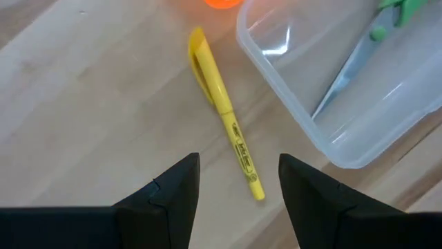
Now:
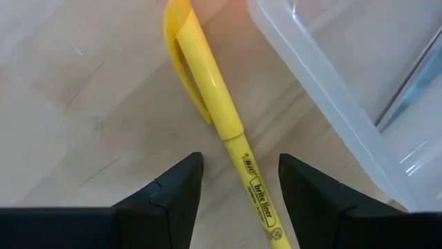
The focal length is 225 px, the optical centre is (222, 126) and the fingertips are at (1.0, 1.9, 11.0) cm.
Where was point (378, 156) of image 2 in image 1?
[315, 131]
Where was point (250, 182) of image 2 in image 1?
[236, 141]
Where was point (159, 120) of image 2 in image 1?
[181, 102]
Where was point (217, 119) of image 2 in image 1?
[217, 102]
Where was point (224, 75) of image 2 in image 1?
[222, 75]
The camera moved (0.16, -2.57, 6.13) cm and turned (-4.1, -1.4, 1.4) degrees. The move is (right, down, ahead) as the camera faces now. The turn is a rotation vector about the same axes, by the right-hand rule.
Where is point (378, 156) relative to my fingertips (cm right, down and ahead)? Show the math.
Same point in image 1: (315, 131)
Lens distortion: small
Corrected for the turn = (315, 131) rotated by (4.1, 1.4, -1.4) degrees = (322, 112)
Parallax in x = 322 - 378 = -56 px
Pixels from centre = 322 - 222 = 100 px
Depth = (focal length * move right - pixels from centre * move ahead) / parallax = (225 * 0.16 - 100 * 6.13) / (-56) = (36 - 613) / (-56) = -577 / (-56) = 10.3 cm
Right of the camera = (x - centre x) * depth / focal length = (378 - 222) * 10.3 / 225 = 7.1 cm
Down from the camera = (y - centre y) * depth / focal length = (156 - 126) * 10.3 / 225 = 1.4 cm
Offset = (right, down, depth) - fingertips = (7.1, 1.4, 10.3) - (1.0, 1.9, 11.0) = (6.1, -0.5, -0.7) cm
Between the fingers? no
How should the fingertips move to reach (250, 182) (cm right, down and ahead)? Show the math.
Same point in image 1: (236, 141)
Lens distortion: small
Corrected for the turn = (236, 141) rotated by (4.1, 1.4, -1.4) degrees = (242, 124)
Parallax in y = 124 - 182 = -58 px
Pixels from centre = 124 - 126 = -2 px
Depth = (focal length * move down - pixels from centre * move ahead) / parallax = (225 * (-2.57) - (-2) * 6.13) / (-58) = (-578.25 - (-12.26)) / (-58) = -565.99 / (-58) = 9.8 cm
Right of the camera = (x - centre x) * depth / focal length = (250 - 222) * 9.8 / 225 = 1.2 cm
Down from the camera = (y - centre y) * depth / focal length = (182 - 126) * 9.8 / 225 = 2.4 cm
Offset = (right, down, depth) - fingertips = (1.2, 2.4, 9.8) - (1.0, 1.9, 11.0) = (0.2, 0.5, -1.2) cm
Between the fingers? yes
